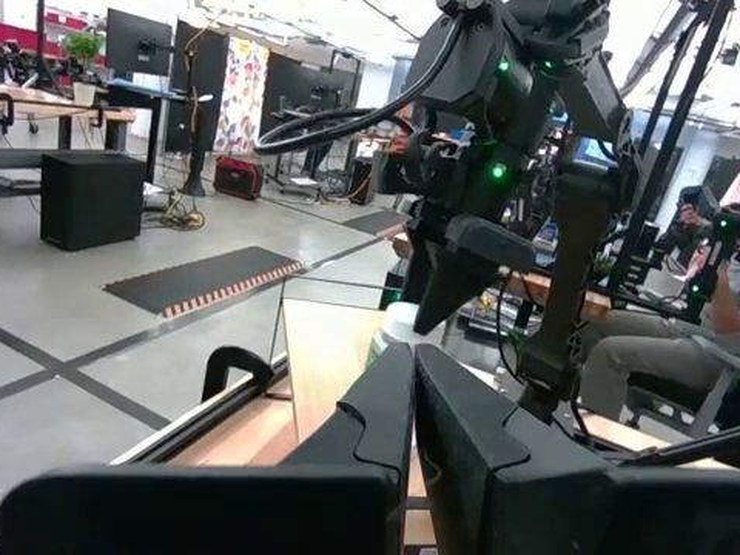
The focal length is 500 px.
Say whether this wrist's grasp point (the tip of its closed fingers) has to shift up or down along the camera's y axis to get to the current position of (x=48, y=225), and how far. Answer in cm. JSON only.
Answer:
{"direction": "up", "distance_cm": 34.4}

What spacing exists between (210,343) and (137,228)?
5.079 feet

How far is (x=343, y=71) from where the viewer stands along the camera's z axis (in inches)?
215.49

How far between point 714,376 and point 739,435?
126.2cm

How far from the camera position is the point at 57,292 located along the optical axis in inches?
103.50

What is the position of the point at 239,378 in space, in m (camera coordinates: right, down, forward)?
(-0.191, 0.148, 0.734)

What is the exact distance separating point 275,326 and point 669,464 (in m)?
2.38

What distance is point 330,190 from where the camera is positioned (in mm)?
6012

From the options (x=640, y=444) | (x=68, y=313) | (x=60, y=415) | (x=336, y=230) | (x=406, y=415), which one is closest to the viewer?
(x=406, y=415)

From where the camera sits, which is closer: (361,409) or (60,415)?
(361,409)

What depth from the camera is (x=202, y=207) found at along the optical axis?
4.72 metres

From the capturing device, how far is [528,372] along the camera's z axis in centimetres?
70.8

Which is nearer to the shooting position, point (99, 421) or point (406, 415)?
point (406, 415)

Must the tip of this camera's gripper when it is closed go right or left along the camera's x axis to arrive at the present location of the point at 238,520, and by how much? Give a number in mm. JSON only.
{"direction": "left", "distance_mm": 20}

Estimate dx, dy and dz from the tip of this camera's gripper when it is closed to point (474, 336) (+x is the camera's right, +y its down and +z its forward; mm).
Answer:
(540, 294, 2526)

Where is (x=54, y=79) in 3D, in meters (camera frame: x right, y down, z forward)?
(-2.196, -1.380, 3.478)

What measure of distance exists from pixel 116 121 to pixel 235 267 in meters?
1.40

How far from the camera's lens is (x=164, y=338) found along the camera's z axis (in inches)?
96.32

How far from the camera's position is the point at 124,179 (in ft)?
10.92

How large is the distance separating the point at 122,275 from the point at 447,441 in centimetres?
327.3

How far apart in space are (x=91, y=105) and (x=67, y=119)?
342 millimetres

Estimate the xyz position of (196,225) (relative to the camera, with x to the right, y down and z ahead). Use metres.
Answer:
(-1.448, -0.431, 4.188)

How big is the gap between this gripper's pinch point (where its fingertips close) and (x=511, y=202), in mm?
291

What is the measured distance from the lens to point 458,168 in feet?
1.19

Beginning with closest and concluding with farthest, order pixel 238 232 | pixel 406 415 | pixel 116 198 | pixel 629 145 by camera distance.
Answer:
pixel 406 415, pixel 629 145, pixel 116 198, pixel 238 232

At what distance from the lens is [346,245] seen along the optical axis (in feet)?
14.93

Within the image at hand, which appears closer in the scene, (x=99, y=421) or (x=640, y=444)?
(x=640, y=444)
